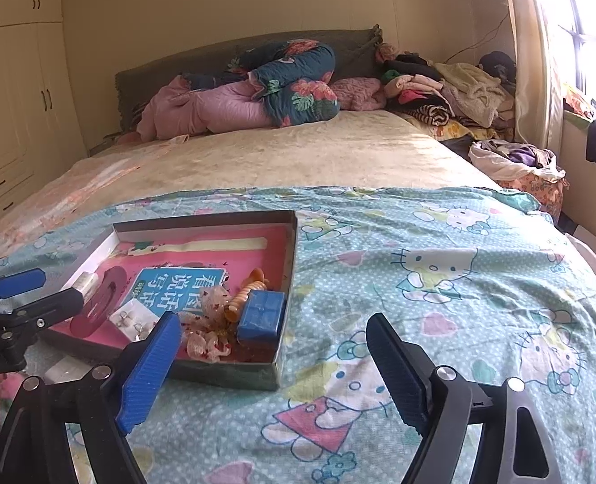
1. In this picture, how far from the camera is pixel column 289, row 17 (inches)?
64.2in
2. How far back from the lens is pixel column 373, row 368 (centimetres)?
18.8cm
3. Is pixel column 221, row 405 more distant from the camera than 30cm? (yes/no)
no
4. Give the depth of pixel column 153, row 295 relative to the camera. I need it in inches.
11.1in
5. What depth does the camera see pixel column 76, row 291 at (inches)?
5.2in
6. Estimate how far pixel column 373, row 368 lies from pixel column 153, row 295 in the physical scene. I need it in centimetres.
24.6cm
